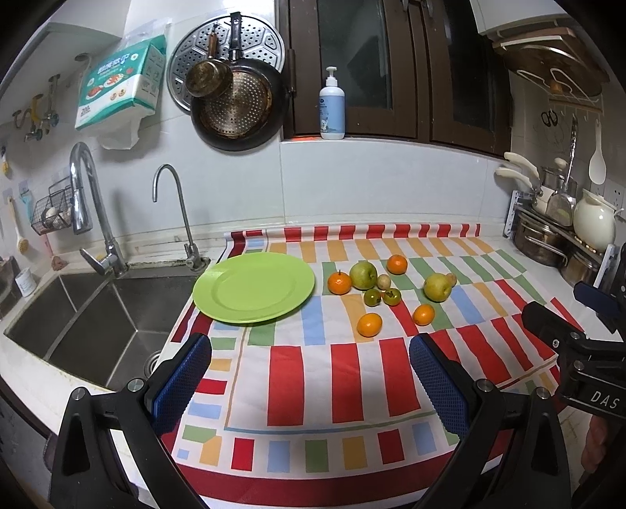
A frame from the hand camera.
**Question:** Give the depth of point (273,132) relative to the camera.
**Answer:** It's roughly 47.2 cm from the lens.

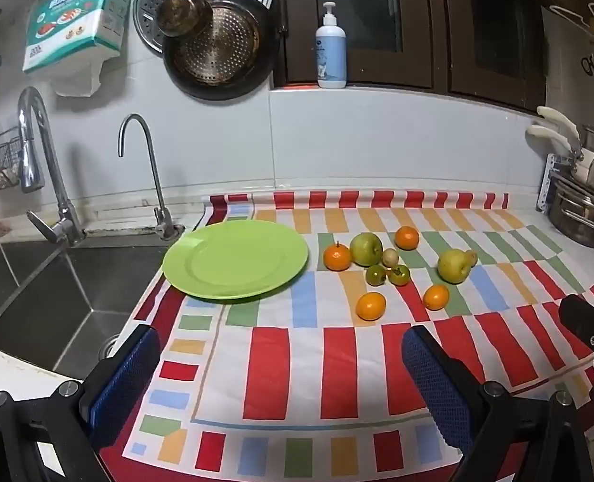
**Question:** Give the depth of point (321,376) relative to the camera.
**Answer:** It's roughly 26.3 cm from the lens.

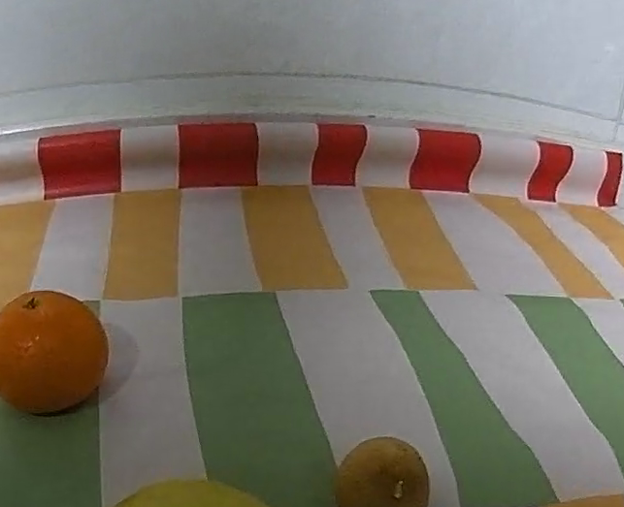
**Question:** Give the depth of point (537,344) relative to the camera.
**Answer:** It's roughly 24.0 cm from the lens.

